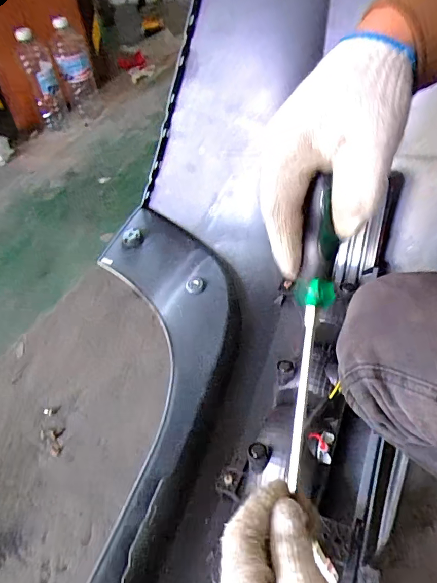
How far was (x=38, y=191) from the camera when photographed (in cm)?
106.4

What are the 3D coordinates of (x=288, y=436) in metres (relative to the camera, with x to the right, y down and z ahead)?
(0.084, 0.174, 0.483)

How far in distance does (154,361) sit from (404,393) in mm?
456

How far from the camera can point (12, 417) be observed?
2.083 feet

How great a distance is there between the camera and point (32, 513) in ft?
1.745

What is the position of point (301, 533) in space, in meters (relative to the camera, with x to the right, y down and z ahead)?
(0.057, 0.165, 0.275)

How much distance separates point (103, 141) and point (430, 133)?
97.5cm

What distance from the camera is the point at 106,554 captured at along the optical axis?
0.429 metres

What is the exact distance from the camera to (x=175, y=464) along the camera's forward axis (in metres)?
0.495

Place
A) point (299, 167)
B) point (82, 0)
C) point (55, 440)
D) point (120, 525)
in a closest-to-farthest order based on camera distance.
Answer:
1. point (299, 167)
2. point (120, 525)
3. point (55, 440)
4. point (82, 0)

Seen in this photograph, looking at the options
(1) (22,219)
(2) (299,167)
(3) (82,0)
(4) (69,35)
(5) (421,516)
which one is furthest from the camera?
(3) (82,0)

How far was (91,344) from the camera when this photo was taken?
714 mm

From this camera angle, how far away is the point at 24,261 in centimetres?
89.0

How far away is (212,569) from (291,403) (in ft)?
0.699

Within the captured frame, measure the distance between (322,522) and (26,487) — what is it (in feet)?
1.291

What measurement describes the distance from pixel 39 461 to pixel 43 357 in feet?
0.615

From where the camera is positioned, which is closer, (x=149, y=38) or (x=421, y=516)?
(x=421, y=516)

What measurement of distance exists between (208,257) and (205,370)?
19.6 cm

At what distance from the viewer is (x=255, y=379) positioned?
2.004 feet

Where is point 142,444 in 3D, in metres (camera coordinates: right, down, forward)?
(-0.110, 0.222, 0.583)

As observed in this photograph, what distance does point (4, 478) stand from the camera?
559 mm

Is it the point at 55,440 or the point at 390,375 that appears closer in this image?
the point at 390,375
